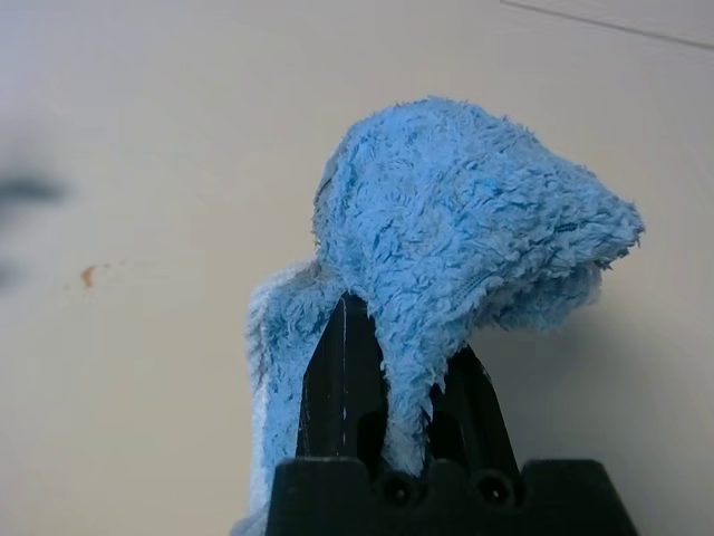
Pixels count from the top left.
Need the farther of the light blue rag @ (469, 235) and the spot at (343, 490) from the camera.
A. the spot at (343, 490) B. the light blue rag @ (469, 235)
B. the light blue rag @ (469, 235)
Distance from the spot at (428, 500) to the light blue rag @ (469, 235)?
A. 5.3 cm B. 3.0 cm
A. 5.3 cm
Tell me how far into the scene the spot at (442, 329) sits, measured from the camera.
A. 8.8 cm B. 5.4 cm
A. 8.8 cm
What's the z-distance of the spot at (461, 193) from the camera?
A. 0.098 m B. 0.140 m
A. 0.098 m
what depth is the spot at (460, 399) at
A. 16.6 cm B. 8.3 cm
B. 8.3 cm
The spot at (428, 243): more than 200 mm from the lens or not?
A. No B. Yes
A. No
